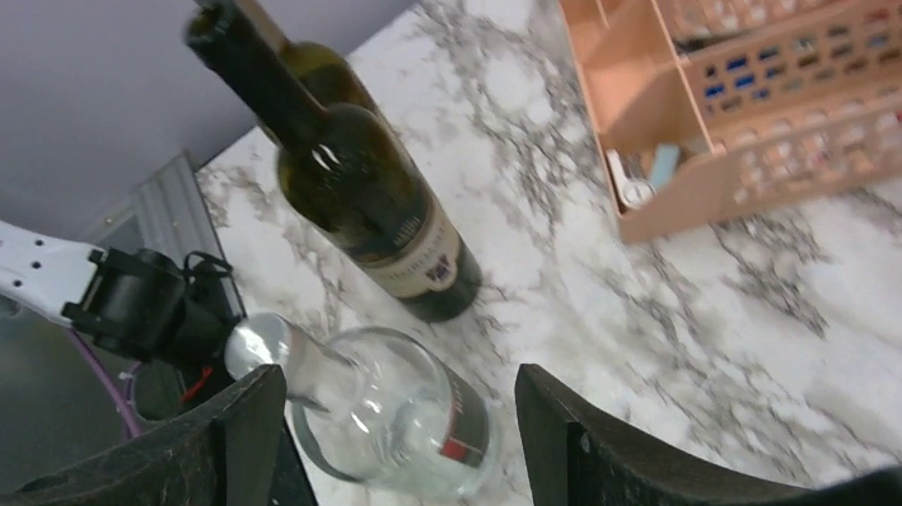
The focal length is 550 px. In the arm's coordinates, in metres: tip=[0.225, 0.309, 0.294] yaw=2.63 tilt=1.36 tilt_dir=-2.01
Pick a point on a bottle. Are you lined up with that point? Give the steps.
Bottle: at (353, 183)
Spot straight below the gripper: (559, 501)
Offset right in the picture ~ -0.069 m
Offset up in the picture ~ 0.153 m
Picture right, in the arm's axes = (cos(yaw), sin(yaw)) = (cos(2.63), sin(2.63)) = (-0.872, 0.490)
Picture up, in the arm's axes = (-sin(yaw), cos(yaw)) = (-0.490, -0.872)
Move = offset right * picture right + offset up * picture up = -0.069 * (-0.872, 0.490) + 0.153 * (-0.490, -0.872) = (-0.015, -0.167) m
New position = tip + move = (0.225, 0.309) + (-0.015, -0.167) = (0.210, 0.142) m
Distance to move = sqrt((-0.015)**2 + (-0.167)**2) = 0.168 m
Lined up (within 0.02 m)? 0.168 >= 0.02, so no
